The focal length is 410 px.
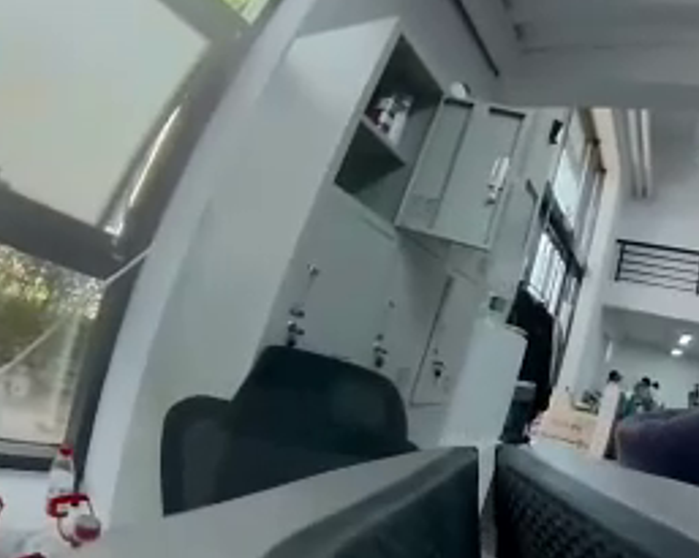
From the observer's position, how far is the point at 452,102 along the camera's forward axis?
3.691 ft

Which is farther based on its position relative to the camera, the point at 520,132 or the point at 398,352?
the point at 398,352

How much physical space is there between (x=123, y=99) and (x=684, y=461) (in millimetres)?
1624

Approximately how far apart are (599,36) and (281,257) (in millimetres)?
2125

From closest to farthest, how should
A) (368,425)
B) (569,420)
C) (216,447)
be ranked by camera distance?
(216,447)
(368,425)
(569,420)

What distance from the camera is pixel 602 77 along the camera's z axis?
176.3 centimetres

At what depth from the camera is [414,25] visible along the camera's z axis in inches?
63.78

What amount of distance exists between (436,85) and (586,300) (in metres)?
4.465

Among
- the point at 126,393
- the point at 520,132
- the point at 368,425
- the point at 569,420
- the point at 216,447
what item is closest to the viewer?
the point at 216,447

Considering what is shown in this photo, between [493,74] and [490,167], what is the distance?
1535 mm

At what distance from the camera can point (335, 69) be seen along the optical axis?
997mm

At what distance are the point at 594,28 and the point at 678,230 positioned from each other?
4381 millimetres

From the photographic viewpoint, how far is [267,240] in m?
0.932

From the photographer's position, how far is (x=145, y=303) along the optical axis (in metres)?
1.243

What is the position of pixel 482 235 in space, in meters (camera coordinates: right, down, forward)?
(0.334, -0.111, 1.007)

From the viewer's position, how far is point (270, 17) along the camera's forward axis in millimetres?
1402

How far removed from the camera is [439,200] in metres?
1.070

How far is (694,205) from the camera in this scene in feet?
14.357

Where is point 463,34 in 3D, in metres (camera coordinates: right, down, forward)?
(0.532, -1.294, 1.897)

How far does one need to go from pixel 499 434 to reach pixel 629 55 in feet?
6.999

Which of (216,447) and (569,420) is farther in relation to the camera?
(569,420)

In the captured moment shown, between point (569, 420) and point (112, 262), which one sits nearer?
point (112, 262)

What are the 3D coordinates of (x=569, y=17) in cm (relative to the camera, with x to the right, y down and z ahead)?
(109.7, -142.9, 173.7)
